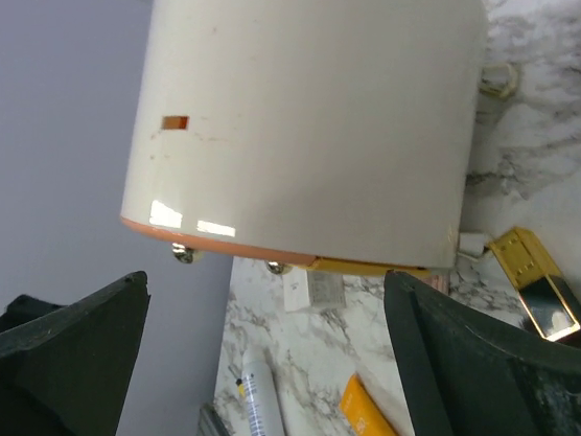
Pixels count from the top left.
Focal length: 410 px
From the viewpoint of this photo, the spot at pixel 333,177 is 0.21 m away.
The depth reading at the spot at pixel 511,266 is 0.27 m.
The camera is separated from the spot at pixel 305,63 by 0.20 m.
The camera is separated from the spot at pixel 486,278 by 0.31 m.
